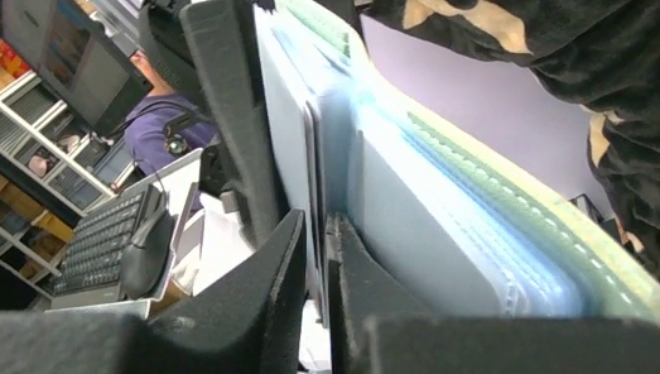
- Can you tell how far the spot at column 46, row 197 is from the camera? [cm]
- I'd say 411.6 cm.
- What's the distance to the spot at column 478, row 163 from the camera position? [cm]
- Maybe 9.8 cm.
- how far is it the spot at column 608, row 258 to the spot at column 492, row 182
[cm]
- Somewhere around 2.3 cm.
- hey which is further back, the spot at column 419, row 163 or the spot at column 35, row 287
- The spot at column 35, row 287.
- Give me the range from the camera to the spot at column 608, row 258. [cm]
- Close to 8.1 cm.
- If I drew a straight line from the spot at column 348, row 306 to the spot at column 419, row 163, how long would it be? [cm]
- Around 3.6 cm.
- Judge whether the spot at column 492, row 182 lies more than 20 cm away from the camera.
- no
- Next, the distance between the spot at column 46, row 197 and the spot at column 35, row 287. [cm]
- My estimate is 87.5 cm.
